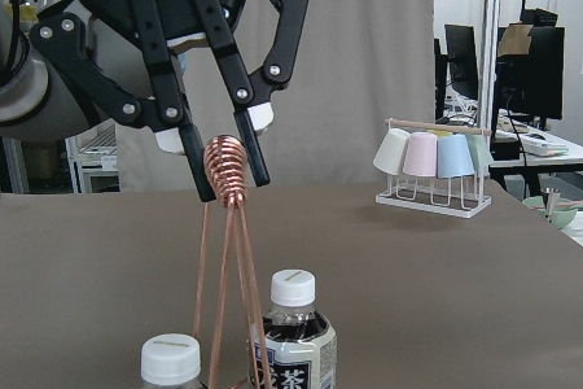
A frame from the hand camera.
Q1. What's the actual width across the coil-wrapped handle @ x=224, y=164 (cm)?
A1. About 2 centimeters.

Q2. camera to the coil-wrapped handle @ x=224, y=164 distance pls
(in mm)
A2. It's 283 millimeters away.

